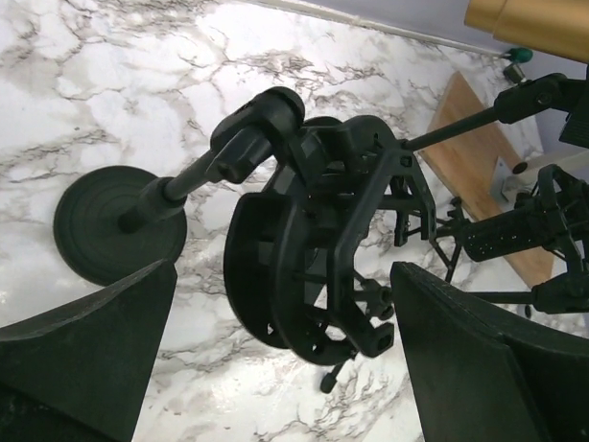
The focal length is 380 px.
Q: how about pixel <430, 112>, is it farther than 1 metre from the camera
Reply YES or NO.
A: NO
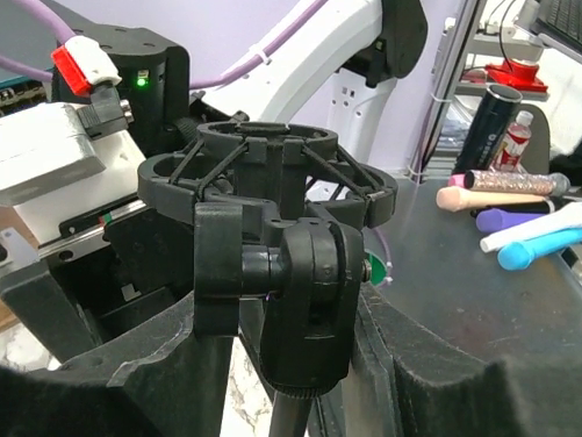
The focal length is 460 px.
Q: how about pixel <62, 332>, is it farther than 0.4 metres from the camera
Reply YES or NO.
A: NO
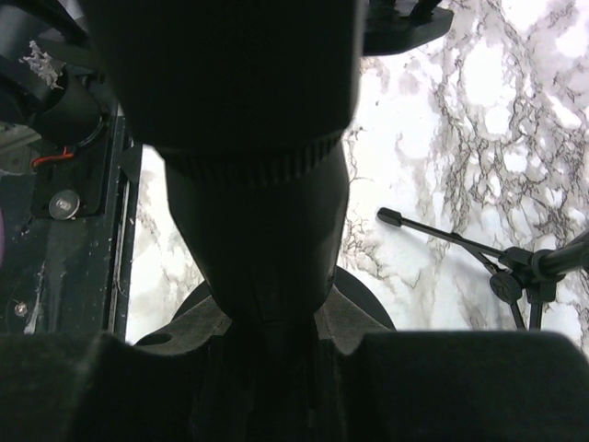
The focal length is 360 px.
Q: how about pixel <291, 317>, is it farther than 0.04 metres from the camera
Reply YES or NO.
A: YES
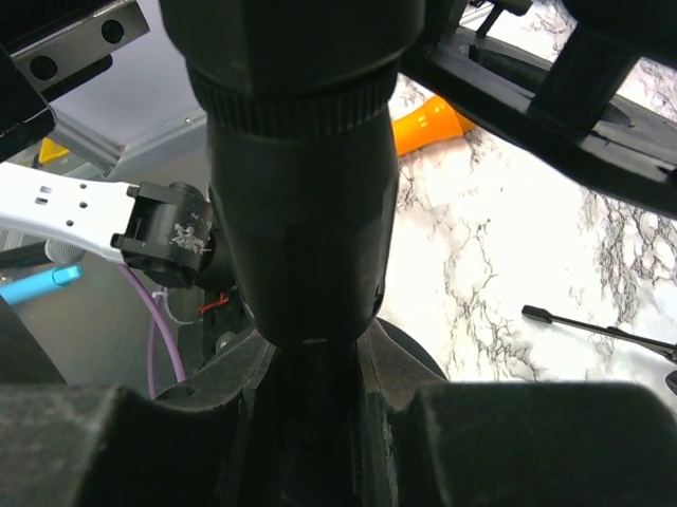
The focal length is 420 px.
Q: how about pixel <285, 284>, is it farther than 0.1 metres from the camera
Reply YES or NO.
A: NO
